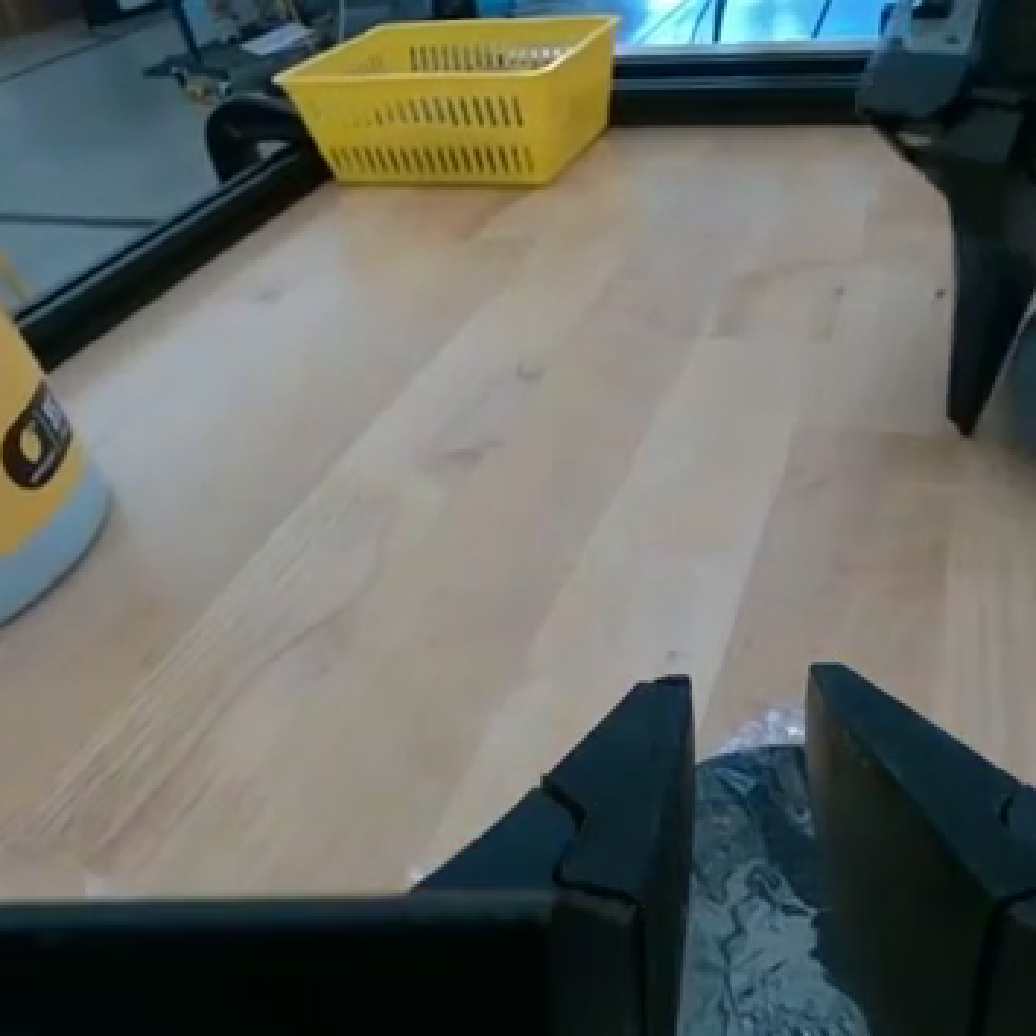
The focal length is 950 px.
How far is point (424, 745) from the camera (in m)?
0.208
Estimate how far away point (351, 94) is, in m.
0.465
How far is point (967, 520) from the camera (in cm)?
24.6
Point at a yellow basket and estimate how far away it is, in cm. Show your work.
Location: (465, 100)
Endpoints: (300, 109), (609, 97)
Size in pixels = √((609 - 300)² + (109 - 97)²) = 309 px
True size ≈ 15.8 cm
Depth = focal length × true size / size in pixels = 950 × 15.8 / 309 = 48.6 cm
